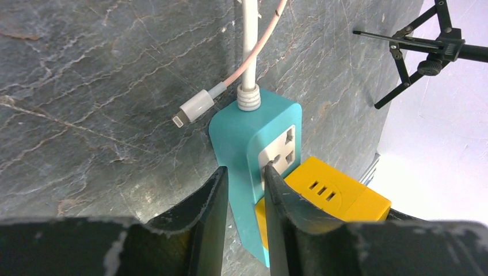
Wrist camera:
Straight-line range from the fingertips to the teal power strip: 3.2 cm.
